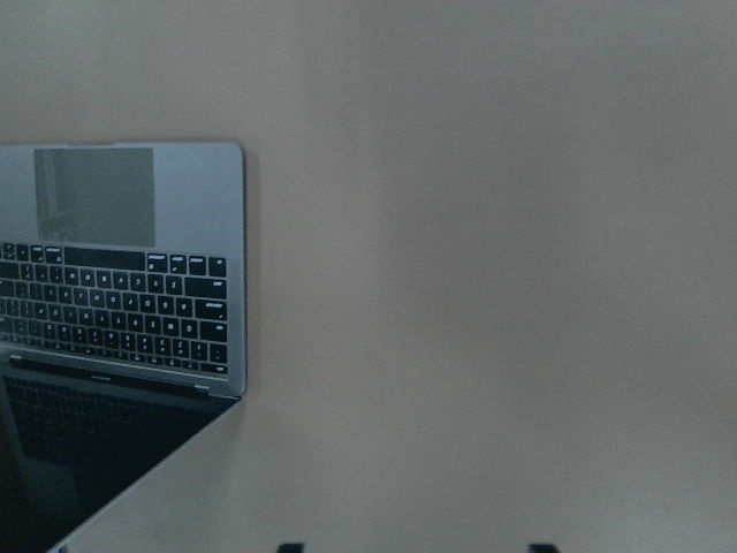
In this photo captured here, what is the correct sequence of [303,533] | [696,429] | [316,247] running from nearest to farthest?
[696,429]
[316,247]
[303,533]

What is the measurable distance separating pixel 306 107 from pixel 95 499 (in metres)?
0.303

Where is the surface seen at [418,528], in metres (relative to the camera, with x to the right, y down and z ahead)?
(0.039, 0.202, 0.423)

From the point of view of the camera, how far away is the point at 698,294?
0.341 meters

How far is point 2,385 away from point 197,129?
0.981 feet

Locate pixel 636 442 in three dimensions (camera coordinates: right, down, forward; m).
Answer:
(0.182, 0.115, 0.363)

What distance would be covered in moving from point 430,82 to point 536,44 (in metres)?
0.074

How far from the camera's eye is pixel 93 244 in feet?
1.589

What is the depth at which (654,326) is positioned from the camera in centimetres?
35.1

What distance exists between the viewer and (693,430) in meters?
0.351

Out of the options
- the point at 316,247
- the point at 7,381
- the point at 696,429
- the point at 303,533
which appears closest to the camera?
the point at 696,429

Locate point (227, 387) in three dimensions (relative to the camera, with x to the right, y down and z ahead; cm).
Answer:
(-12.2, 9.7, 45.6)

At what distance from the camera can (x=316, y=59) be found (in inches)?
15.92

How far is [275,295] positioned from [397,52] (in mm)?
210

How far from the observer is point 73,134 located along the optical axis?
0.487m

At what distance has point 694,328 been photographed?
1.128 ft

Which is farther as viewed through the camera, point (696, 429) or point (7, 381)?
point (7, 381)

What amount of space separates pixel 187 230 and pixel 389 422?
0.231 metres

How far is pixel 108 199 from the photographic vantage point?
47.4 cm

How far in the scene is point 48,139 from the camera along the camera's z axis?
0.497m

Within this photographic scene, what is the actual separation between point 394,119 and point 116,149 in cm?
25.1

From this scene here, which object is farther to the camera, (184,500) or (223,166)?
(184,500)

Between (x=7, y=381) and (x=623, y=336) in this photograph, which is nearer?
(x=623, y=336)
